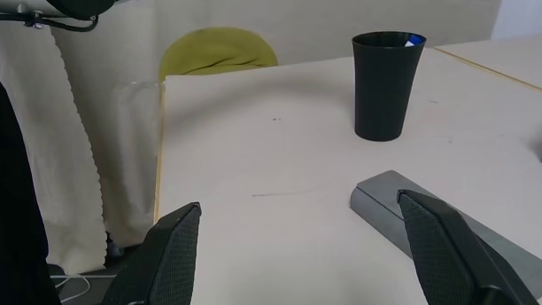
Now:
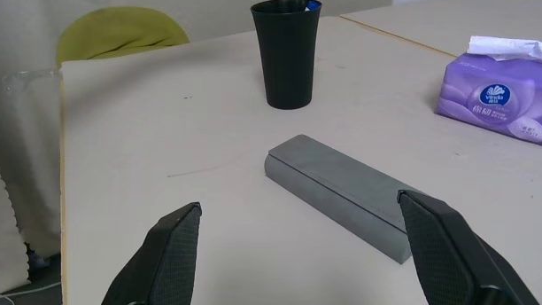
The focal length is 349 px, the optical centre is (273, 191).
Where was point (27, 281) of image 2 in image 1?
[103, 267]
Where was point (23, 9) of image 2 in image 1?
[139, 27]
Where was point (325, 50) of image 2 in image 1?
[418, 83]
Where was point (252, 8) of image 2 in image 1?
[354, 39]
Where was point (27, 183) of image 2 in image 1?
[116, 179]
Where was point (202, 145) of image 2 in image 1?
[288, 169]
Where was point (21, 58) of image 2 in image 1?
[130, 68]
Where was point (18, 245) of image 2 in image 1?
[99, 232]
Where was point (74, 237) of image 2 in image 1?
hidden
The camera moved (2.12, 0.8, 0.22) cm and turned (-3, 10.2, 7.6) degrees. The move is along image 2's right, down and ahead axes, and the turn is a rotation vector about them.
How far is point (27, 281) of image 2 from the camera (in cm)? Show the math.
Match in image 1: (103, 267)
Lens distortion: small
With the camera's turn undone = (103, 267) rotated by (3, -10.2, -7.6) degrees = (33, 283)
Shift in x = 33 - 27 = 6 px, too small to triangulate
Estimated depth ≈ 118.2 cm
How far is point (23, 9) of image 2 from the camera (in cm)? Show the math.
Match in image 1: (139, 27)
Lens distortion: small
With the camera's turn undone = (139, 27) rotated by (3, -10.2, -7.6) degrees = (31, 13)
Shift in x = 31 - 23 = 8 px, too small to triangulate
Estimated depth ≈ 91.4 cm
